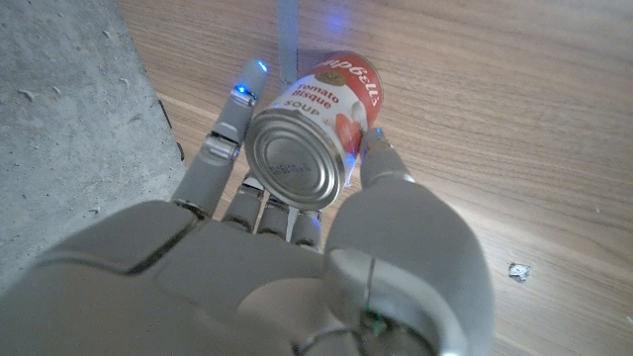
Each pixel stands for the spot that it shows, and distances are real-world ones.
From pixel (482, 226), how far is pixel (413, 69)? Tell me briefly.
Estimated: 6.3 in.
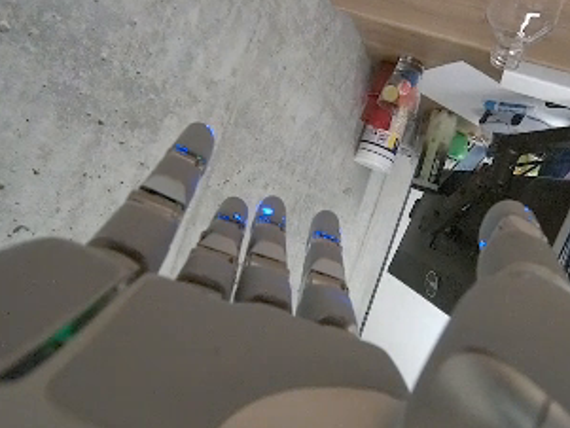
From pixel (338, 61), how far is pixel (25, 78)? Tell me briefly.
Estimated: 23.8 in.
